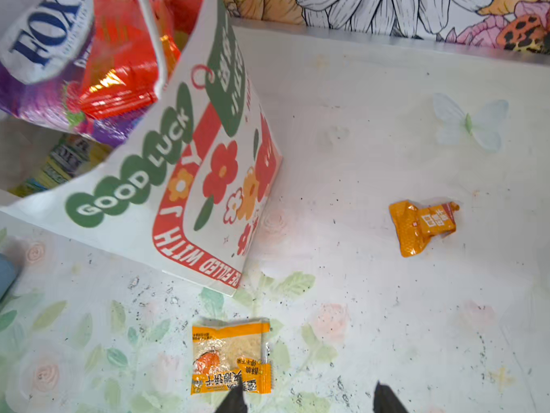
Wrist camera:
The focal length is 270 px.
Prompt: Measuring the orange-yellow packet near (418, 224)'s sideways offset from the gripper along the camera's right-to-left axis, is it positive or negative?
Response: Negative.

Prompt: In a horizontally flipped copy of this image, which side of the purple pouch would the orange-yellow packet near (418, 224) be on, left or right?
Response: Left.

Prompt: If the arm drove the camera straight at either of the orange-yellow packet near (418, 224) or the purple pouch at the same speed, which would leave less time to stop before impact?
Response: The purple pouch.

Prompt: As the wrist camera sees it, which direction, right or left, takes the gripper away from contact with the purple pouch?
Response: Right.

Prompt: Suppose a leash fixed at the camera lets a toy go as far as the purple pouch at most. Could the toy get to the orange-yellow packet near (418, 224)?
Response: No.

